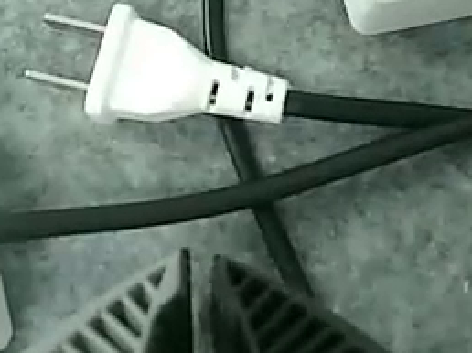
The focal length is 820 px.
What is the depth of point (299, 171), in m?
0.164
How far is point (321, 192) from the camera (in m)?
0.172
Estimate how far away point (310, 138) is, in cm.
17.5
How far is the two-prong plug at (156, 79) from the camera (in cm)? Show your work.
True span ≈ 1.9 cm
Endpoints: (138, 120), (177, 36)
Span in the image = √((177 - 138)² + (120 - 36)²) = 93 px
Distance = focal length · true span / span in the image = 820 · 1.9 / 93 = 16.8 cm
